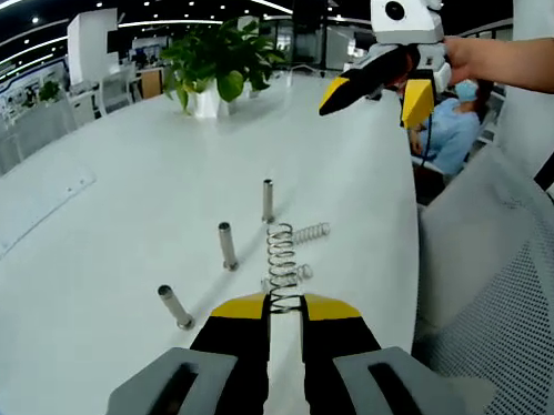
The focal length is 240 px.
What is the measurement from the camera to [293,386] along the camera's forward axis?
149 mm

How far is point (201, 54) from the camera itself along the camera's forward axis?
503 mm

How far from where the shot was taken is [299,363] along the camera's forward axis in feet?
0.545

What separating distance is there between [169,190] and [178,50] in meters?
0.509

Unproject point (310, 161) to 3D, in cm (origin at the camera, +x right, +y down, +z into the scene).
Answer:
(6.4, -8.9, 44.4)

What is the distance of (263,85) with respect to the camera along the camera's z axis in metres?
0.651

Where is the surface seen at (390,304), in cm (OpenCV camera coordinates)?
(11.6, 10.2, 20.8)

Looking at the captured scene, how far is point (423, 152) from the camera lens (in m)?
0.909

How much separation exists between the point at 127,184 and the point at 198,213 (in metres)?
0.178

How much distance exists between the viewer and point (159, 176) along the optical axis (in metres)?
0.387

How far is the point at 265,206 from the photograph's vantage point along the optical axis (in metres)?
0.291

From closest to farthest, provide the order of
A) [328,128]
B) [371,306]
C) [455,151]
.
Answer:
[371,306] → [328,128] → [455,151]

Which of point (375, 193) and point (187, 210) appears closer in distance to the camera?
point (187, 210)

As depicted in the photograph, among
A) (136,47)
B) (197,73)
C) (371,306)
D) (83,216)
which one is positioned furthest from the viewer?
(136,47)

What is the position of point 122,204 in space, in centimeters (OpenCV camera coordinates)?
(-24.8, -0.1, 31.9)

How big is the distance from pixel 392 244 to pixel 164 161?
43.4cm

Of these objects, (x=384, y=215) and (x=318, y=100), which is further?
(x=318, y=100)

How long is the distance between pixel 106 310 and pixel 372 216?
1.178 ft

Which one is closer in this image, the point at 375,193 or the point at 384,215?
the point at 384,215

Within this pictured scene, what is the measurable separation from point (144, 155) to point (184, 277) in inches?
13.97

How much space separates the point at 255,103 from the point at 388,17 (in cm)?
70.3

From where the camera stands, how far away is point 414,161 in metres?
0.880

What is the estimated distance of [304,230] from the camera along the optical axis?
293 millimetres
